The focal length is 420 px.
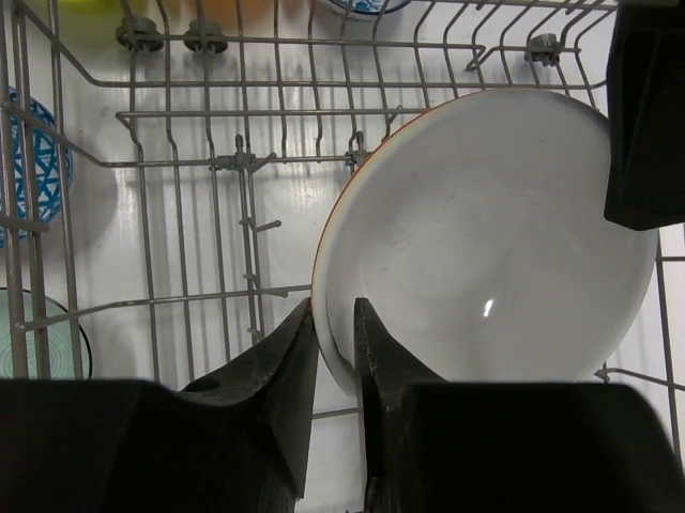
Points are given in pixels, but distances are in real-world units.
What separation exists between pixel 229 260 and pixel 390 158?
0.901ft

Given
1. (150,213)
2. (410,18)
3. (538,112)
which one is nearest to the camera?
(538,112)

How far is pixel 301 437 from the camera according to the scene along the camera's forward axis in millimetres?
98

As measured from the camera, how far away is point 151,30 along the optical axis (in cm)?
33.8

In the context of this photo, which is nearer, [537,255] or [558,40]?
[537,255]

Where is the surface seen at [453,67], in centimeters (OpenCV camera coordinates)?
(10.4, -19.1, 42.8)

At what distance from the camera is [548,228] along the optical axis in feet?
0.52

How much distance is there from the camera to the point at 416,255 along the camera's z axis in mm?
164

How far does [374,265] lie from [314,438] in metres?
0.28

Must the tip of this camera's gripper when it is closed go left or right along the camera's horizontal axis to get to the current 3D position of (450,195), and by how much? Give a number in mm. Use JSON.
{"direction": "right", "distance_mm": 42}

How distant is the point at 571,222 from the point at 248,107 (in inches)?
11.85

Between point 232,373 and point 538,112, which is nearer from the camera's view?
point 232,373

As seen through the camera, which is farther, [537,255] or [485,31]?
[485,31]

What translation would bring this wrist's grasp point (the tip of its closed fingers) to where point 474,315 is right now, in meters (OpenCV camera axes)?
(0.057, 0.007, 0.026)

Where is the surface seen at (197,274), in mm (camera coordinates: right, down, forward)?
(-133, 17, 365)

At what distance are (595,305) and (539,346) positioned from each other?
0.087 feet

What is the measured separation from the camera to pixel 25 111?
0.22 metres

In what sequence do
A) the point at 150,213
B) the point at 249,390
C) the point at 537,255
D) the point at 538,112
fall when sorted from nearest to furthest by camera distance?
the point at 249,390, the point at 538,112, the point at 537,255, the point at 150,213

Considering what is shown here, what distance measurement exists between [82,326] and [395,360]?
1.134 ft

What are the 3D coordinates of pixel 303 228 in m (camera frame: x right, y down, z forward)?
(-0.044, -0.024, 0.388)

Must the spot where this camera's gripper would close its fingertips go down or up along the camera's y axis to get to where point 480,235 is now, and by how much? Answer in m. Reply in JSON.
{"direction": "up", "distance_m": 0.026}

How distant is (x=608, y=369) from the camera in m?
0.44

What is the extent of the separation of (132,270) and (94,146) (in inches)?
4.27

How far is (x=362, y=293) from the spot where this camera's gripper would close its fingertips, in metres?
0.01

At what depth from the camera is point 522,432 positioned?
0.103 feet

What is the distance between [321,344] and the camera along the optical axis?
0.13 meters

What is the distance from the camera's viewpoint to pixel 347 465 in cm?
39.0
